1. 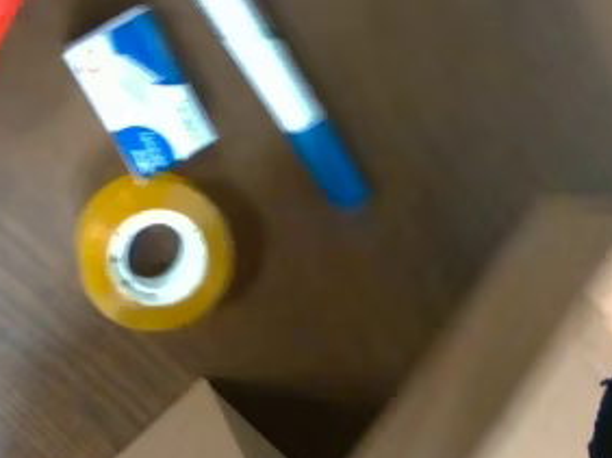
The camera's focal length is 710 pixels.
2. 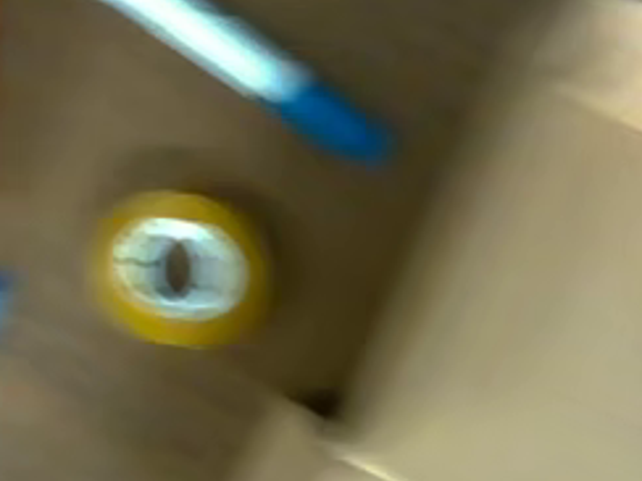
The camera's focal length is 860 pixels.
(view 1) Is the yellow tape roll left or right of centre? left
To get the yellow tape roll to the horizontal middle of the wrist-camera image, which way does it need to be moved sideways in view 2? right
